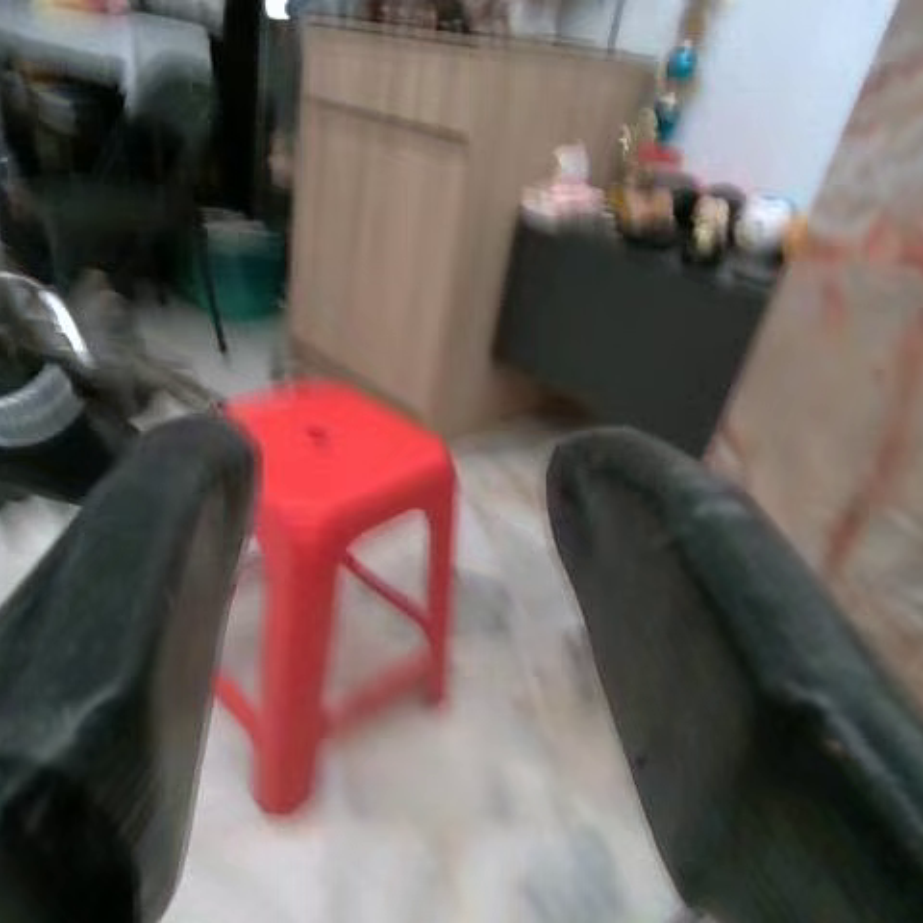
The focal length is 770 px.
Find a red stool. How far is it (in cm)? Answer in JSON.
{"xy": [349, 466], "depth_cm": 88.3}
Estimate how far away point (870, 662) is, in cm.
6.2
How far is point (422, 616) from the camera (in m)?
1.140
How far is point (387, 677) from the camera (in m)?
1.020
